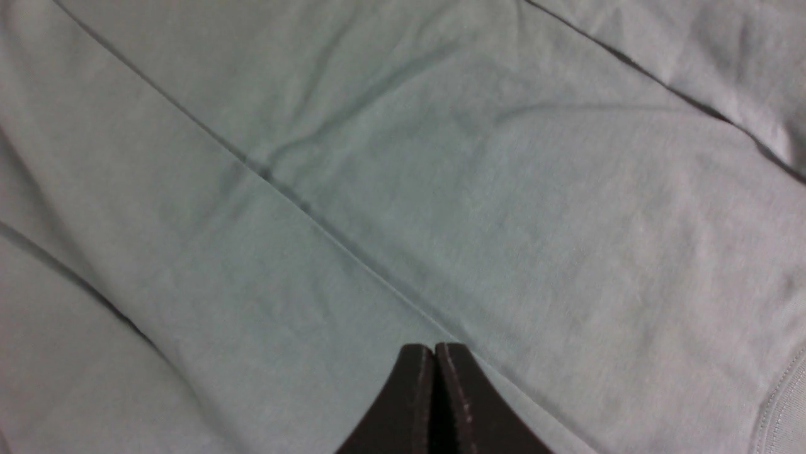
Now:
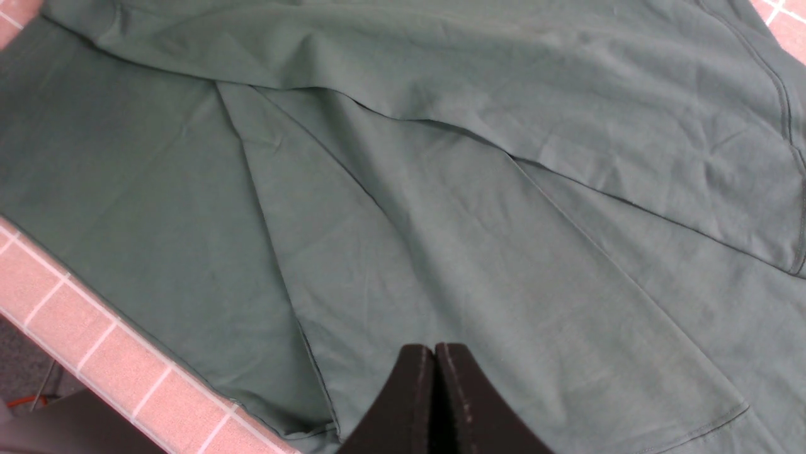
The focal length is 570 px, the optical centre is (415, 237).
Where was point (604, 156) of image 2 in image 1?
[451, 201]
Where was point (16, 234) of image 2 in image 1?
out of view
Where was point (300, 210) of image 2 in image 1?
[28, 359]
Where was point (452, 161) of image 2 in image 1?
[238, 244]
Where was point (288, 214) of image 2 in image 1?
[11, 369]
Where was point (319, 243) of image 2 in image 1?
[64, 405]
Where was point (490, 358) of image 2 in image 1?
out of view
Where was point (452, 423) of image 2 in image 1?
on the gripper
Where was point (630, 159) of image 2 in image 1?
[486, 199]
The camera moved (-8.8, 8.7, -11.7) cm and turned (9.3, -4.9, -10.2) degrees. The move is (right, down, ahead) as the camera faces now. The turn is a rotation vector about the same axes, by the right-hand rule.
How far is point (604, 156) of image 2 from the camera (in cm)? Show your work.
Same point in image 1: (451, 201)
Lens distortion: small
Corrected for the turn = (451, 201) rotated by (-9.3, 4.9, 10.2) degrees = (498, 305)
Disparity in y = 305 − 156 = 149 px
Pixels from centre = 305 − 237 = 68 px
Depth = (focal length × move down − pixels from centre × move ahead) ÷ disparity = (570 × 8.7 − 68 × (-11.7)) ÷ 149 = (4959 − (-795.6)) ÷ 149 = 5754.6 ÷ 149 = 38.6 cm
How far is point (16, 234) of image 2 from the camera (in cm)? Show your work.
Same point in image 1: out of view, so can't triangulate
Depth ≈ 39.1 cm
